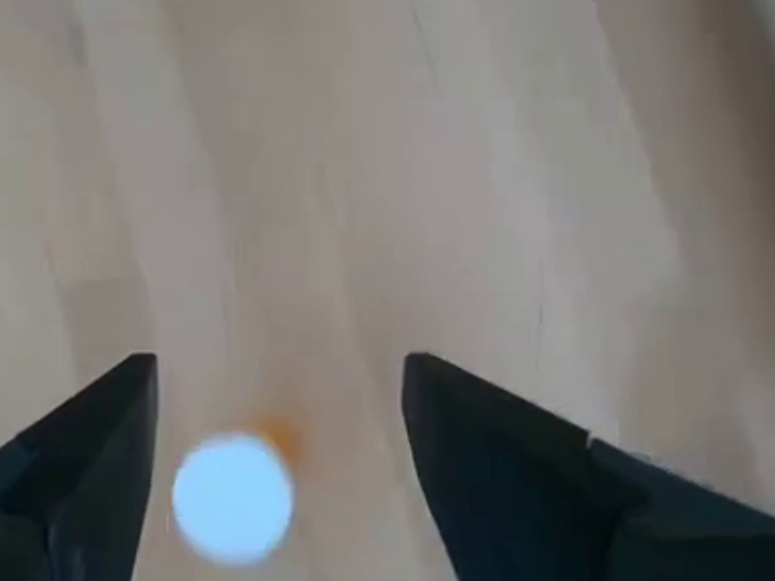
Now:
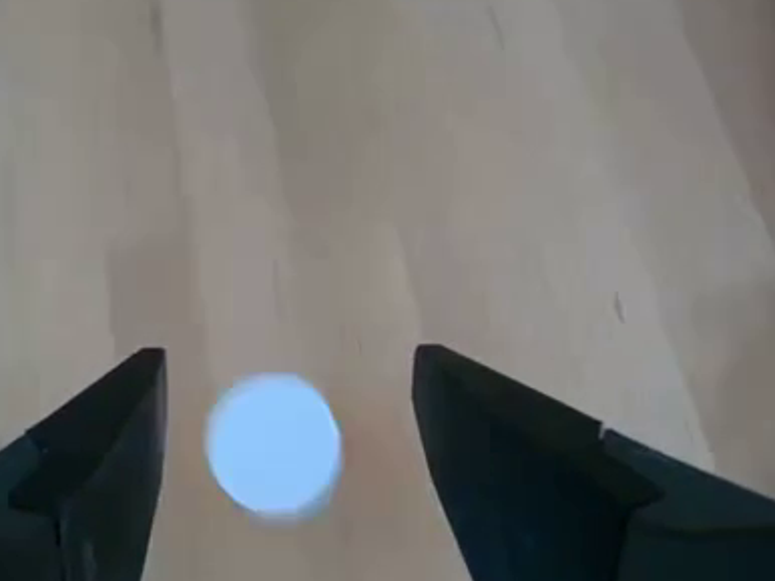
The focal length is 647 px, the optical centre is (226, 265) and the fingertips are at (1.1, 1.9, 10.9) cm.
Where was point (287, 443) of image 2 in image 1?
[244, 496]
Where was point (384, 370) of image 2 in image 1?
[337, 386]
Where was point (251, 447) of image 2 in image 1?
[213, 502]
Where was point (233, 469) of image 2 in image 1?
[198, 523]
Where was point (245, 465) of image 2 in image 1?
[209, 518]
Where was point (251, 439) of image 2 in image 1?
[212, 495]
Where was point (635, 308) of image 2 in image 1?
[555, 312]
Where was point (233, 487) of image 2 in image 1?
[198, 533]
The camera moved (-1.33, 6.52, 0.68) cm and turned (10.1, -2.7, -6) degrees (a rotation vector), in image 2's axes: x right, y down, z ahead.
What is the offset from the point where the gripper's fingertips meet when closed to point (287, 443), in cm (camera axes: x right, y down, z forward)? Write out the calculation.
Same point in image 1: (244, 496)
Lens distortion: small
Corrected for the turn = (244, 496) rotated by (-10.1, 2.7, 6) degrees = (245, 637)
Shift in y = 637 - 443 = 194 px
Pixels from centre = 637 - 265 = 372 px
Depth = (focal length * move down - pixels from centre * move ahead) / shift = (647 * 6.52 - 372 * 0.68) / 194 = (4218.44 - 252.96) / 194 = 3965.48 / 194 = 20.4 cm
Right of the camera = (x - centre x) * depth / focal length = (287 - 226) * 20.4 / 647 = 1.9 cm
Down from the camera = (y - centre y) * depth / focal length = (443 - 265) * 20.4 / 647 = 5.6 cm
Offset = (right, down, depth) - fingertips = (1.9, 5.6, 20.4) - (1.1, 1.9, 10.9) = (0.8, 3.7, 9.5) cm
Between the fingers? no
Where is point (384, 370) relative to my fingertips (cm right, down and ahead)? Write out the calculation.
Same point in image 1: (337, 386)
Lens distortion: small
Corrected for the turn = (337, 386) rotated by (-10.1, 2.7, 6) degrees = (355, 525)
Shift in y = 525 - 370 = 155 px
Pixels from centre = 525 - 265 = 260 px
Depth = (focal length * move down - pixels from centre * move ahead) / shift = (647 * 6.52 - 260 * 0.68) / 155 = (4218.44 - 176.8) / 155 = 4041.64 / 155 = 26.1 cm
Right of the camera = (x - centre x) * depth / focal length = (384 - 226) * 26.1 / 647 = 6.4 cm
Down from the camera = (y - centre y) * depth / focal length = (370 - 265) * 26.1 / 647 = 4.2 cm
Offset = (right, down, depth) - fingertips = (6.4, 4.2, 26.1) - (1.1, 1.9, 10.9) = (5.3, 2.3, 15.2) cm
Between the fingers? no
